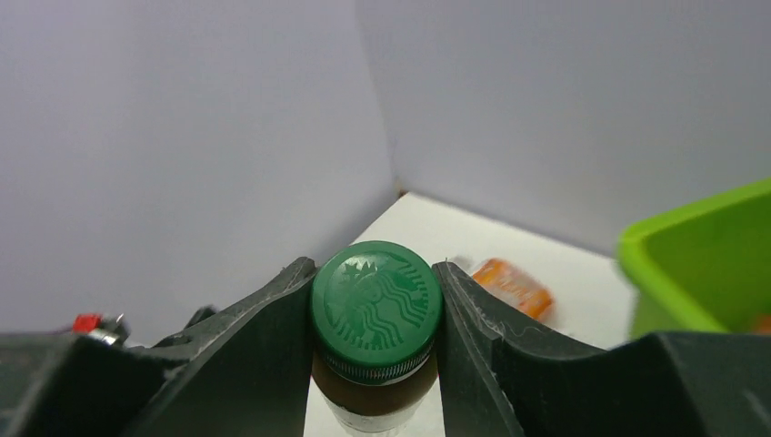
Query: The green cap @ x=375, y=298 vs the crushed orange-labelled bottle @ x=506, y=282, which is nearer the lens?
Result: The green cap
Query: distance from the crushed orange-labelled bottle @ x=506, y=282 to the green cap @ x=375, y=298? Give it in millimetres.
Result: ~665 mm
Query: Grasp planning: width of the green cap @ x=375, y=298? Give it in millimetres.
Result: ~35 mm
